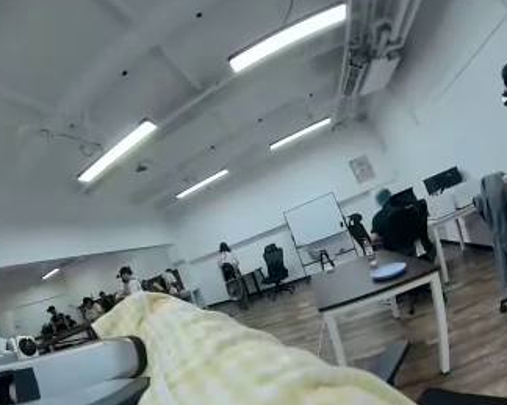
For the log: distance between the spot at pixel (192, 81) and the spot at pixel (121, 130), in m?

1.25 m.

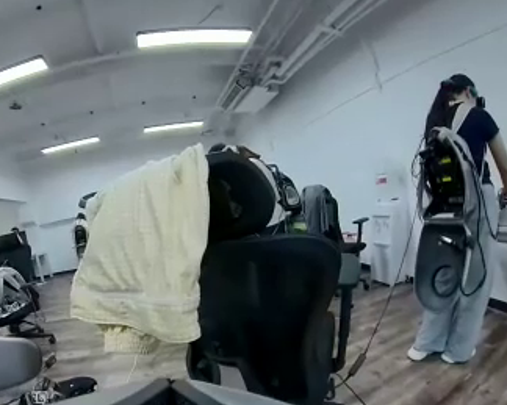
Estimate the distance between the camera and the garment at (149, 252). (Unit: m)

0.21 m.

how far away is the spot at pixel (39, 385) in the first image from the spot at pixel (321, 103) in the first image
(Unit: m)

5.14 m.

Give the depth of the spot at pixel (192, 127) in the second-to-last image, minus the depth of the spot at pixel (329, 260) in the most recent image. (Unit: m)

3.48 m.

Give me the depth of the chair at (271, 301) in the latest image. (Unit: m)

0.43 m.

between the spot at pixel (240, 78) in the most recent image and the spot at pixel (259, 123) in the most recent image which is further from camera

The spot at pixel (259, 123) in the most recent image.

